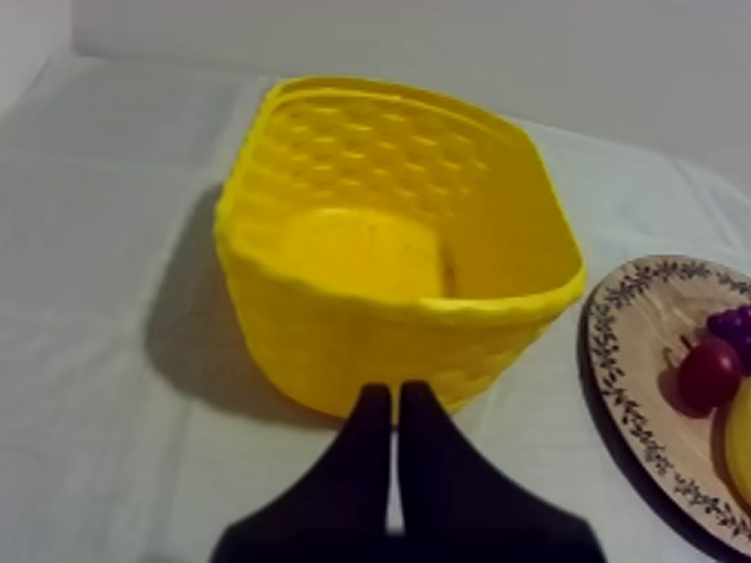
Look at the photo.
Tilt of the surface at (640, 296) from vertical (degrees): 83
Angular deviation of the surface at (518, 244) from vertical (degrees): 12
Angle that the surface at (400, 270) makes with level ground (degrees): 1
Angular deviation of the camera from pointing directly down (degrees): 49
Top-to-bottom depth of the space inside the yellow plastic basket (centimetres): 11.1
